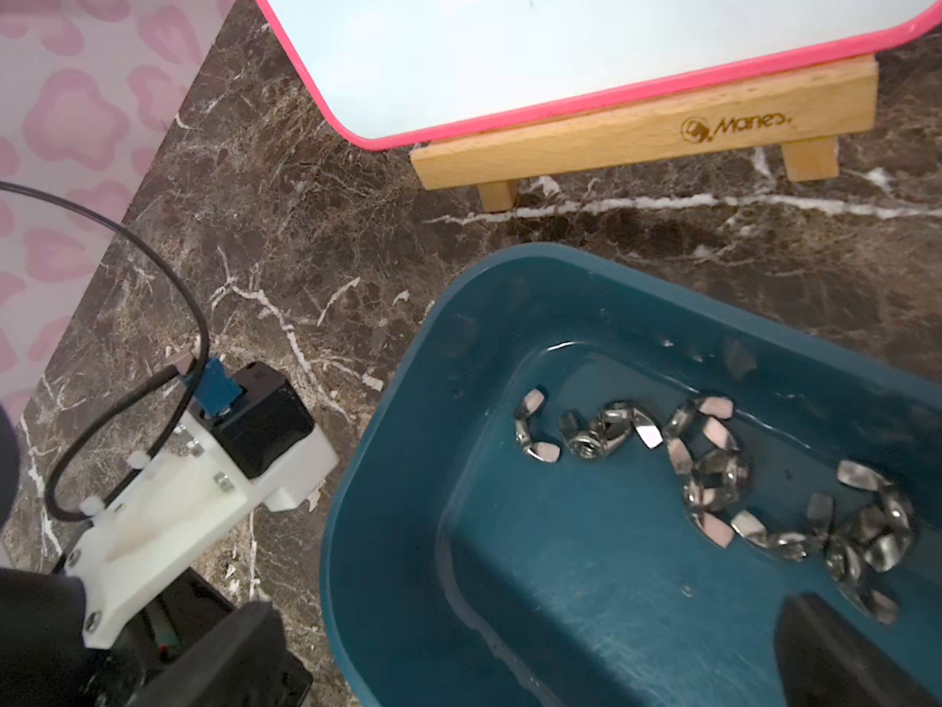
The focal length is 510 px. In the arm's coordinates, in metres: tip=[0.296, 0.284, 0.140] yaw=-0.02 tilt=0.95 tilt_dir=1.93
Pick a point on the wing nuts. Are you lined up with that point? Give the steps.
Wing nuts: pixel (713, 482)
Where the gripper would land if lowered vertically: (670, 601)
Error right in the image: about 0.022 m
Error up in the image: about 0.040 m
Image right, in the arm's axes = (cos(yaw), sin(yaw)) = (cos(-0.02), sin(-0.02)) = (1.000, -0.020)
Image up, in the arm's axes = (-sin(yaw), cos(yaw)) = (0.020, 1.000)
Move = error right * image right + error up * image up = 0.022 * (1.000, -0.020) + 0.040 * (0.020, 1.000) = (0.023, 0.040) m
New position = tip + move = (0.296, 0.284) + (0.023, 0.040) = (0.319, 0.324) m
Length of the move = sqrt(0.023^2 + 0.040^2) = 0.046 m
Lined up (within 0.02 m)? 0.046 >= 0.02, so no
